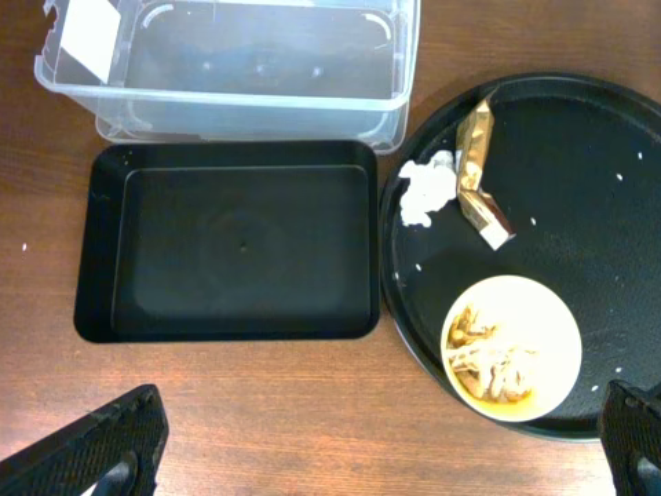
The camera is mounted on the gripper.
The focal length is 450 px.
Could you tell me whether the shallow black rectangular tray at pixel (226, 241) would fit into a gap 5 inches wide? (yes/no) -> No.
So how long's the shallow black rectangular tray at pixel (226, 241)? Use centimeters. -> 27 centimeters.
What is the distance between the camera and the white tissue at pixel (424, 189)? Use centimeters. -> Looks like 44 centimeters.
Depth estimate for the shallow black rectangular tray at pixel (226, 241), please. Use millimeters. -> About 444 millimeters.
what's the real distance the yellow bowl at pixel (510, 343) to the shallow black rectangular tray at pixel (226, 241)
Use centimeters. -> I get 29 centimeters.
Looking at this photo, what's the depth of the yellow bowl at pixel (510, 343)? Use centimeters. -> It's about 41 centimeters away.
